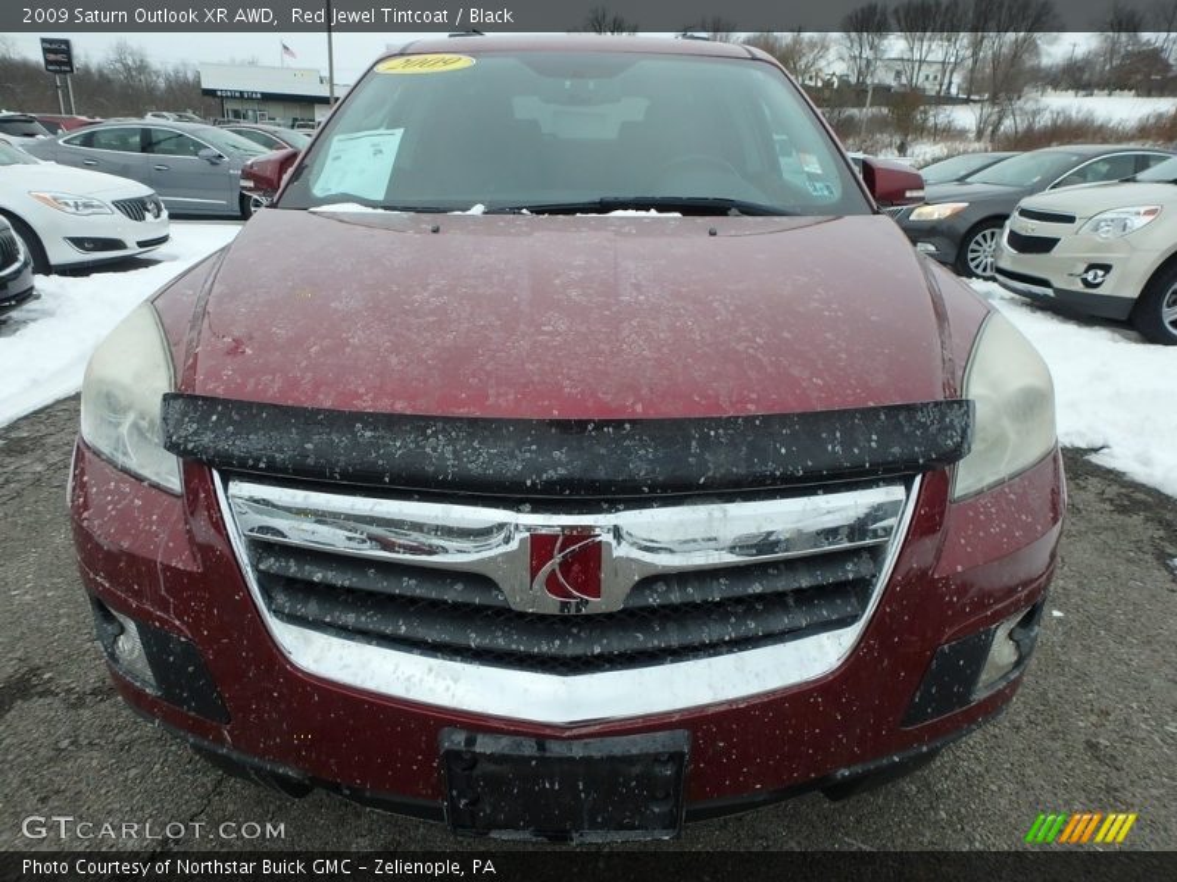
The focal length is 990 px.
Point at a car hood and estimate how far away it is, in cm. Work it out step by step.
Position in the image: (568, 315)
Opposite edges: (197, 315), (939, 327)
Size in the image = √((939 - 197)² + (327 - 315)²) = 742 px
True size ≈ 142.7 cm
Distance = focal length × true size / size in the image = 990 × 142.7 / 742 = 190.4 cm
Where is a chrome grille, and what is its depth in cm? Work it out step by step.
Position in the image: (531, 631)
Opposite edges: (249, 578), (884, 578)
Size in the image = 884 - 249 = 635 px
True size ≈ 106.5 cm
Distance = focal length × true size / size in the image = 990 × 106.5 / 635 = 166.0 cm
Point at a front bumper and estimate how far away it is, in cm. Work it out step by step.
Position in the image: (402, 738)
Opposite edges: (115, 679), (1012, 679)
Size in the image = 1012 - 115 = 897 px
True size ≈ 156.3 cm
Distance = focal length × true size / size in the image = 990 × 156.3 / 897 = 172.5 cm
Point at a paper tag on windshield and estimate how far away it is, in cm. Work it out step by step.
Position in the image: (424, 63)
Opposite edges: (377, 66), (473, 61)
Size in the image = √((473 - 377)² + (66 - 61)²) = 96 px
True size ≈ 31.2 cm
Distance = focal length × true size / size in the image = 990 × 31.2 / 96 = 321.8 cm
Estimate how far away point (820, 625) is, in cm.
169.8
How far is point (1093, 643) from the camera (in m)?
2.96
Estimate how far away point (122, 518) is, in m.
1.77
